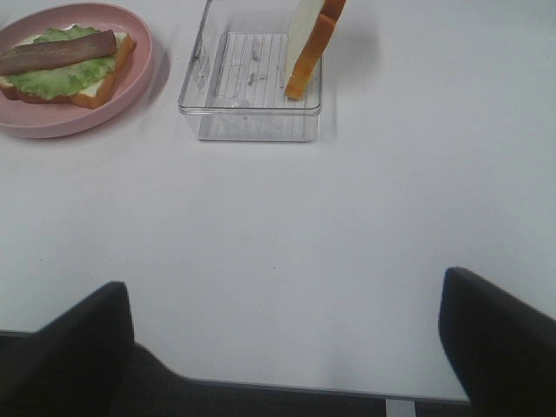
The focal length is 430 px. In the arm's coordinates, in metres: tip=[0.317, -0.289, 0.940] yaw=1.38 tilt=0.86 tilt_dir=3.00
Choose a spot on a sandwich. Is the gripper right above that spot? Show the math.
Sandwich: at (72, 65)
Where the gripper would land: (289, 378)
Offset right in the image ≈ -0.217 m
Offset up in the image ≈ 0.303 m
Image right, in the arm's axes = (cos(yaw), sin(yaw)) = (cos(1.38), sin(1.38)) = (0.190, 0.982)
Image up, in the arm's axes = (-sin(yaw), cos(yaw)) = (-0.982, 0.190)
Move = offset right · image right + offset up · image up = -0.217 · (0.190, 0.982) + 0.303 · (-0.982, 0.190) = (-0.339, -0.156) m
Target = tip + move = (0.317, -0.289) + (-0.339, -0.156) = (-0.022, -0.445) m
Distance to move = √((-0.339)² + (-0.156)²) = 0.373 m
Lined up (within 0.02 m)? 0.373 ≥ 0.02, so no
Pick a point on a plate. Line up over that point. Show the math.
Plate: at (22, 119)
Where the gripper would land: (289, 378)
Offset right in the image ≈ -0.269 m
Offset up in the image ≈ 0.252 m
Image right, in the arm's axes = (cos(yaw), sin(yaw)) = (cos(1.38), sin(1.38)) = (0.190, 0.982)
Image up, in the arm's axes = (-sin(yaw), cos(yaw)) = (-0.982, 0.190)
Move = offset right · image right + offset up · image up = -0.269 · (0.190, 0.982) + 0.252 · (-0.982, 0.190) = (-0.299, -0.216) m
Target = tip + move = (0.317, -0.289) + (-0.299, -0.216) = (0.018, -0.505) m
Distance to move = √((-0.299)² + (-0.216)²) = 0.369 m
Lined up already (within 0.02 m)? 0.369 ≥ 0.02, so no
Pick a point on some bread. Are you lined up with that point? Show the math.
Bread: at (315, 19)
Where the gripper would land: (289, 378)
Offset right in the image ≈ 0.031 m
Offset up in the image ≈ 0.282 m
Image right, in the arm's axes = (cos(yaw), sin(yaw)) = (cos(1.38), sin(1.38)) = (0.190, 0.982)
Image up, in the arm's axes = (-sin(yaw), cos(yaw)) = (-0.982, 0.190)
Move = offset right · image right + offset up · image up = 0.031 · (0.190, 0.982) + 0.282 · (-0.982, 0.190) = (-0.271, 0.084) m
Target = tip + move = (0.317, -0.289) + (-0.271, 0.084) = (0.046, -0.205) m
Distance to move = √((-0.271)² + 0.084²) = 0.284 m
Lined up (within 0.02 m)? 0.284 ≥ 0.02, so no
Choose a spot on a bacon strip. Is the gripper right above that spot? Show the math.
Bacon strip: at (47, 56)
Where the gripper would land: (289, 378)
Offset right in the image ≈ -0.244 m
Offset up in the image ≈ 0.313 m
Image right, in the arm's axes = (cos(yaw), sin(yaw)) = (cos(1.38), sin(1.38)) = (0.190, 0.982)
Image up, in the arm's axes = (-sin(yaw), cos(yaw)) = (-0.982, 0.190)
Move = offset right · image right + offset up · image up = -0.244 · (0.190, 0.982) + 0.313 · (-0.982, 0.190) = (-0.354, -0.180) m
Target = tip + move = (0.317, -0.289) + (-0.354, -0.180) = (-0.037, -0.469) m
Distance to move = √((-0.354)² + (-0.180)²) = 0.397 m
Lined up (within 0.02 m)? 0.397 ≥ 0.02, so no
